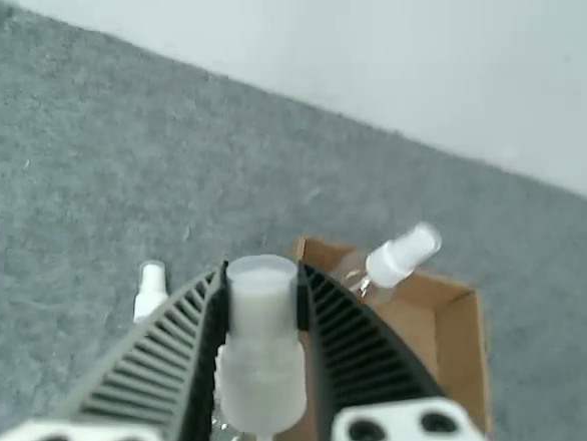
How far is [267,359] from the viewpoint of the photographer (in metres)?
0.129

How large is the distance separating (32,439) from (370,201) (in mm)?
415

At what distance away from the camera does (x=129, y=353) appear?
9.5 centimetres

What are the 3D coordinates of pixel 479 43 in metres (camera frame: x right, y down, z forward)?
(0.179, -0.171, 0.441)

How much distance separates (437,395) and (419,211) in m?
0.412

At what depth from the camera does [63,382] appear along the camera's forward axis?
285mm

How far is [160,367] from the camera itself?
0.091 meters

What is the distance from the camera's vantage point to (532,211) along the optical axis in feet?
1.788

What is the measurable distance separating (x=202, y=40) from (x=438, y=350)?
1.215ft

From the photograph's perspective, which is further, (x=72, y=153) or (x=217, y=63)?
(x=217, y=63)

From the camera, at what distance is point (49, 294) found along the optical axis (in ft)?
1.018

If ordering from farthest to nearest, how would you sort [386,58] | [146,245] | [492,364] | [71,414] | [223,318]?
[386,58]
[492,364]
[146,245]
[223,318]
[71,414]

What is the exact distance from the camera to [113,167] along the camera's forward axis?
381 mm

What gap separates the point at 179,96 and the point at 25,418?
306 millimetres

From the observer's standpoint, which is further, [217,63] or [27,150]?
[217,63]

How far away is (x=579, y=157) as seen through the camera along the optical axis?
1.821ft

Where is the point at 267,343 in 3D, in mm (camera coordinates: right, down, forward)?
(-7, 35, 128)

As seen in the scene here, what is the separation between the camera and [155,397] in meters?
0.084

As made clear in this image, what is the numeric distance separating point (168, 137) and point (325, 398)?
0.369 metres

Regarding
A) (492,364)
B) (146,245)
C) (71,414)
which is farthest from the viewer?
(492,364)

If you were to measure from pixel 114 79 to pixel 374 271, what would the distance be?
315mm

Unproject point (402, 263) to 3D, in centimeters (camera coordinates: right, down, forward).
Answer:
(6.4, 2.5, 26.5)
